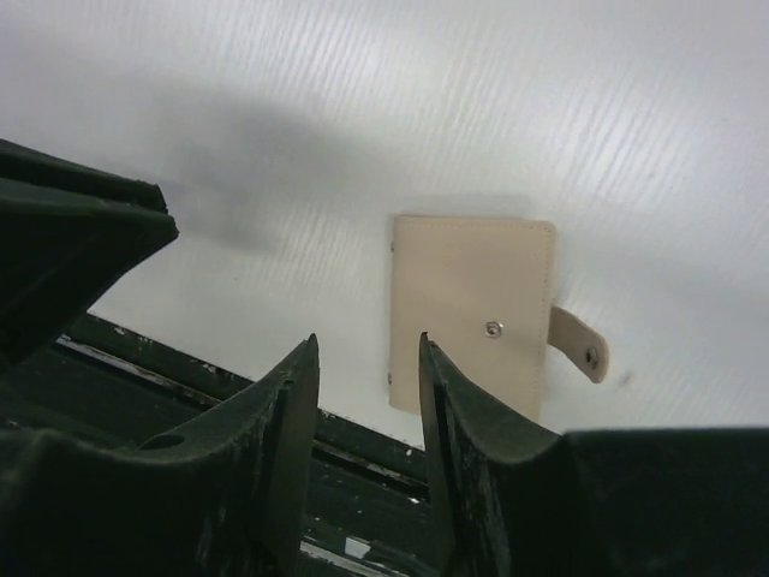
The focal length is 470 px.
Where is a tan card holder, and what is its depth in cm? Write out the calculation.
Location: (471, 277)
Edge pixels: (391, 315), (581, 321)
Size in the image = √((581 - 391)² + (321 - 315)²) = 190 px
Physical size ≈ 9.2 cm
Depth = focal length × physical size / size in the image = 470 × 9.2 / 190 = 22.8 cm
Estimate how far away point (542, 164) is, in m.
0.228
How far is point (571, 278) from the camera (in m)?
0.240
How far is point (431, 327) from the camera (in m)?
0.236
